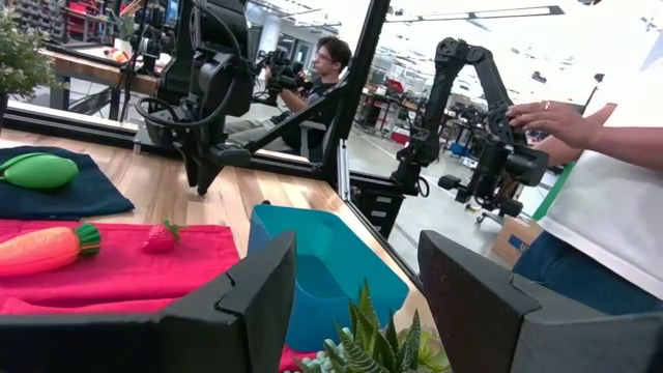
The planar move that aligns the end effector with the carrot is 27.3cm left and 10.0cm down.
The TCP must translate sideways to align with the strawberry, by 21.0cm left.
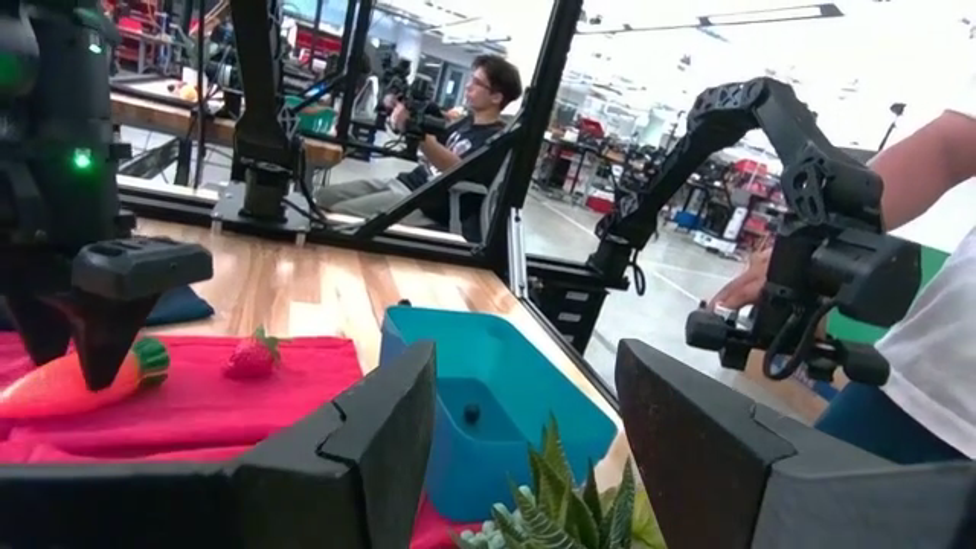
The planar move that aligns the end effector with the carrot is 27.7cm left and 11.1cm down.
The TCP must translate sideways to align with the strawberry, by 19.9cm left.
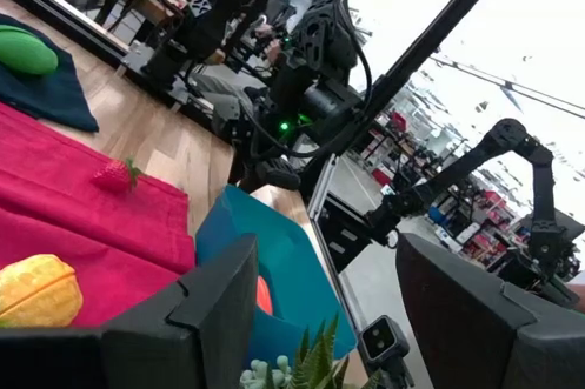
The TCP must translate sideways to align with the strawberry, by 19.7cm left.
